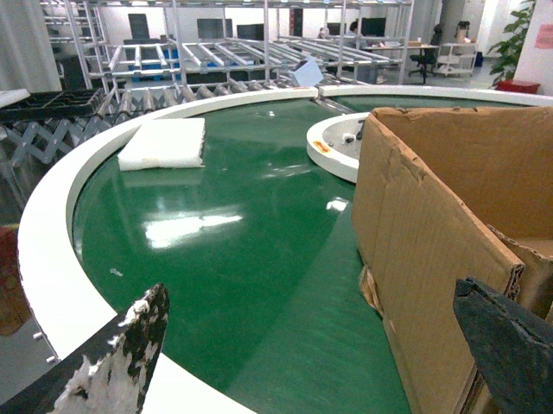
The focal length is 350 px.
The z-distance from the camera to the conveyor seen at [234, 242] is 0.53 m.
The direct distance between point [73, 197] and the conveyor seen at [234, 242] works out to 0.33 m.
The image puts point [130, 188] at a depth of 0.71 m.
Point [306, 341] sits 0.36 m from the camera.
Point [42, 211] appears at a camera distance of 0.54 m.
